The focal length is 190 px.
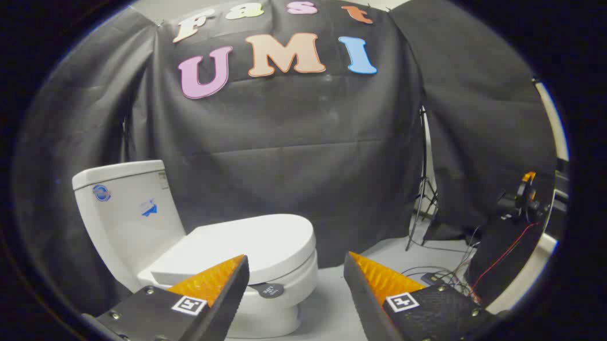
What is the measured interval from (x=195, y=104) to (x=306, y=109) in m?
0.571

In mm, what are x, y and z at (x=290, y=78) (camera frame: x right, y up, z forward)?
(-58, 517, 821)

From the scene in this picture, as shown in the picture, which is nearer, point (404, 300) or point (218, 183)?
point (404, 300)

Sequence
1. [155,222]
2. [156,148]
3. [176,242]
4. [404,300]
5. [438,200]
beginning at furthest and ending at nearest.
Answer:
[438,200] > [156,148] > [176,242] > [155,222] > [404,300]

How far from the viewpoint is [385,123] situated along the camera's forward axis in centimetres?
85.4

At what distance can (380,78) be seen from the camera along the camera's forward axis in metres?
0.844

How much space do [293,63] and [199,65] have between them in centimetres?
51.9

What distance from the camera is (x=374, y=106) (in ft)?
2.781

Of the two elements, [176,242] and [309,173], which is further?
[309,173]

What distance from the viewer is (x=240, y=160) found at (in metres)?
0.832

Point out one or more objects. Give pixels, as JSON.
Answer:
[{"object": "small dark tag", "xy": [270, 290]}, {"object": "light stand", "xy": [423, 202]}]

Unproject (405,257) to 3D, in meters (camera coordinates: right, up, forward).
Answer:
(0.620, -0.577, 0.898)

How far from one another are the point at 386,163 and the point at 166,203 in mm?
976

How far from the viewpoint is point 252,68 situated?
2.566ft

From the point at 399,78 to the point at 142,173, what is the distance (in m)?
1.255

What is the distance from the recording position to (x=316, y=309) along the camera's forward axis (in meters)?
0.554

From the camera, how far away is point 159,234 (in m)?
0.431

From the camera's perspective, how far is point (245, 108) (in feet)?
2.714
